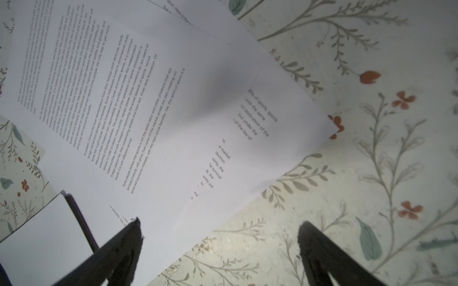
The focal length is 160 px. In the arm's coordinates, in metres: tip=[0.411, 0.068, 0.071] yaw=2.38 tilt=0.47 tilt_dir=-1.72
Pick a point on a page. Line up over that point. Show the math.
Page: at (156, 120)
Spot straight below the gripper: (236, 190)
Offset right in the picture: about -0.084 m
Offset up in the picture: about 0.062 m
Picture right, in the arm's axes = (cos(yaw), sin(yaw)) = (cos(2.38), sin(2.38)) = (-0.724, 0.690)
Picture up, in the arm's axes = (-sin(yaw), cos(yaw)) = (-0.690, -0.724)
Move = offset right * picture right + offset up * picture up = -0.084 * (-0.724, 0.690) + 0.062 * (-0.690, -0.724) = (0.018, -0.103) m
New position = tip + move = (0.411, 0.068) + (0.018, -0.103) = (0.429, -0.035) m
Length of the move = sqrt(0.018^2 + (-0.103)^2) = 0.105 m
Lined up before moving (within 0.02 m)? 0.105 >= 0.02, so no
